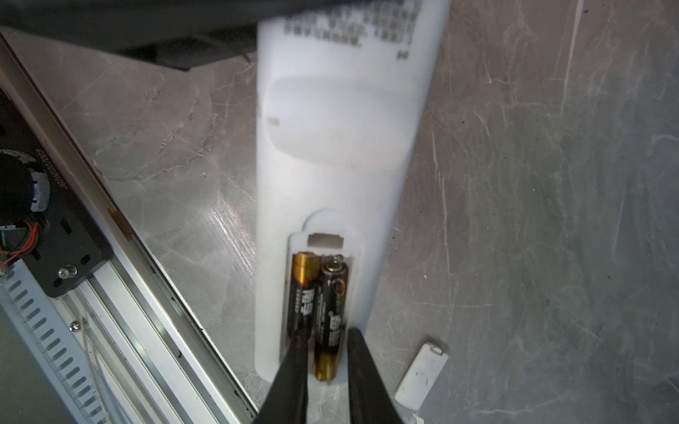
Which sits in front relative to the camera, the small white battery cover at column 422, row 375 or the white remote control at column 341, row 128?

the white remote control

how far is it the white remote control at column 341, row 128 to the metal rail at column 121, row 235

27.4 cm

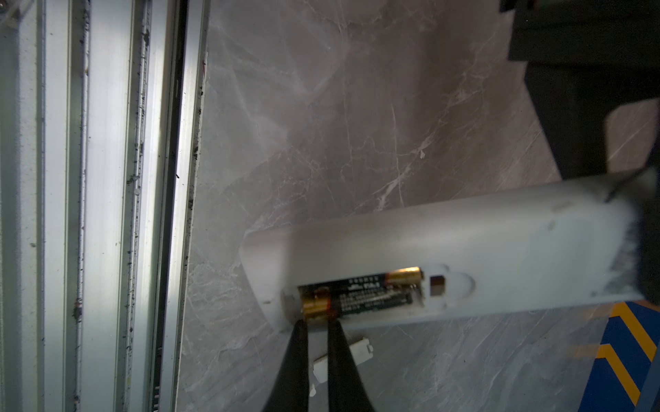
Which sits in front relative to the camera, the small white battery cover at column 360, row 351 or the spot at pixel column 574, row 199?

the spot at pixel column 574, row 199

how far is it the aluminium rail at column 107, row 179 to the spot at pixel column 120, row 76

6.3 cm

